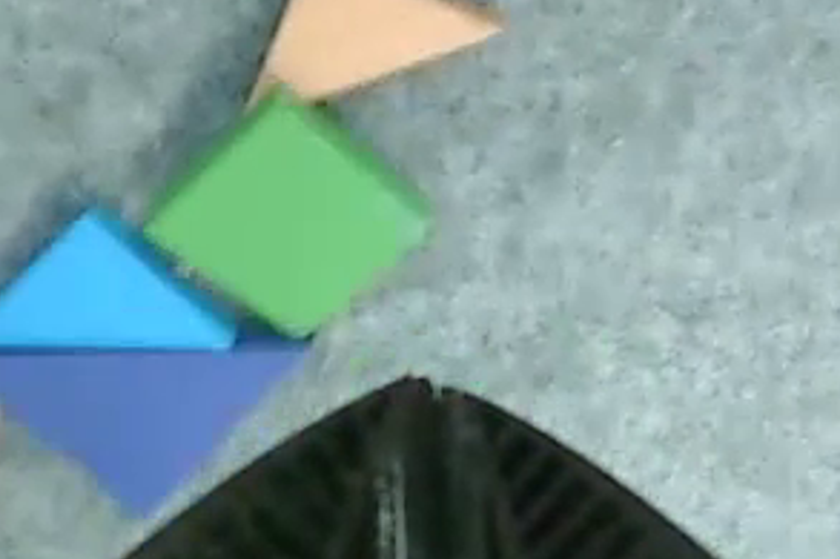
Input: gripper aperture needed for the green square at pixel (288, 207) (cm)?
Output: Probably around 3.6 cm.
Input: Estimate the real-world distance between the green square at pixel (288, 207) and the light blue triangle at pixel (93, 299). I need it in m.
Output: It comes to 0.040 m.
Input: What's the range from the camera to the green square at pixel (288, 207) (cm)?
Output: 21.9 cm or so.
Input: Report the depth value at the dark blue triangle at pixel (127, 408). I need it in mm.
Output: It's roughly 235 mm from the lens.
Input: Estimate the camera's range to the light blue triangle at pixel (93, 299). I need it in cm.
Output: Its depth is about 22.7 cm.
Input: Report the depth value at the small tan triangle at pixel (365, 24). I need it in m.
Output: Looks like 0.214 m.
